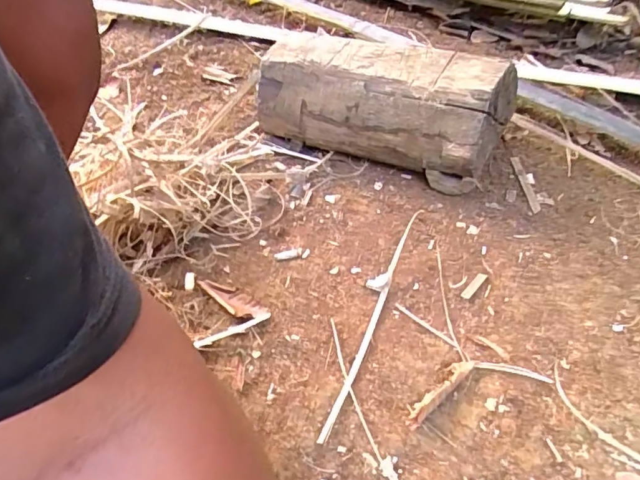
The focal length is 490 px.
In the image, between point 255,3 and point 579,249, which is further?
point 255,3

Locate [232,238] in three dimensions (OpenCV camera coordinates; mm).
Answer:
(-103, -2, 587)

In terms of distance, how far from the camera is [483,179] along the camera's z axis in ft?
1.916

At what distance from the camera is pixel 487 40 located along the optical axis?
90.8 centimetres

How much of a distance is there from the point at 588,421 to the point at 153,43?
3.019ft

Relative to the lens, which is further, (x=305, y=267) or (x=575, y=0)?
(x=575, y=0)

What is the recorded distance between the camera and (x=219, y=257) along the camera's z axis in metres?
0.576

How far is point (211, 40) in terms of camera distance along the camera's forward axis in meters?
0.910

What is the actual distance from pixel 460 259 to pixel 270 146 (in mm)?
297

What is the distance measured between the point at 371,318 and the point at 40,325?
370 millimetres

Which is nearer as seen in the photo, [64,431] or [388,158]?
[64,431]

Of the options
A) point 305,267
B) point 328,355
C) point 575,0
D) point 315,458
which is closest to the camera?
point 315,458

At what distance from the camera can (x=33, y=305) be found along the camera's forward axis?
0.483 ft

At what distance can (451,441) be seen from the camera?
0.406 m

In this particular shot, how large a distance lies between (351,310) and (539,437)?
0.200 metres

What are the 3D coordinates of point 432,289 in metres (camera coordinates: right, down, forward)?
(0.116, 0.051, 0.502)

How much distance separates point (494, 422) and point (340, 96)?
14.93 inches

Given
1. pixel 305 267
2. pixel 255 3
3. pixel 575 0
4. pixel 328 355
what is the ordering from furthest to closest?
pixel 255 3 > pixel 575 0 > pixel 305 267 > pixel 328 355

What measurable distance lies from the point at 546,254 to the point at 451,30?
1.925ft

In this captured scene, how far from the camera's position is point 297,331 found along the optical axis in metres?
0.497

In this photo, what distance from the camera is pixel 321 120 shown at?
1.966 feet

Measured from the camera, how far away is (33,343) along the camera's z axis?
0.146 meters

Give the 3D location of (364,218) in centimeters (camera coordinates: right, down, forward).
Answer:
(5.3, -2.5, 57.5)
